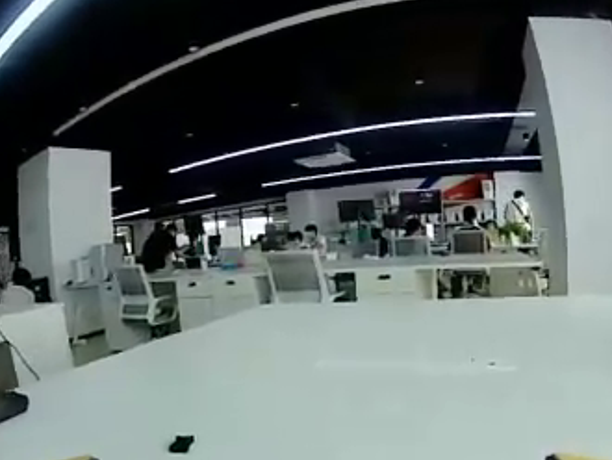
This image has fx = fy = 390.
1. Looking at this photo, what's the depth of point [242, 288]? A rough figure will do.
approx. 123in
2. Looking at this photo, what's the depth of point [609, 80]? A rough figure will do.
approx. 90in
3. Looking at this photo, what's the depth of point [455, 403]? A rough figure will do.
approx. 15in
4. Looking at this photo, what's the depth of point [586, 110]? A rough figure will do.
approx. 94in
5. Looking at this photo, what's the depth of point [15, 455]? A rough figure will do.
approx. 12in
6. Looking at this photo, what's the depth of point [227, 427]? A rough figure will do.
approx. 15in
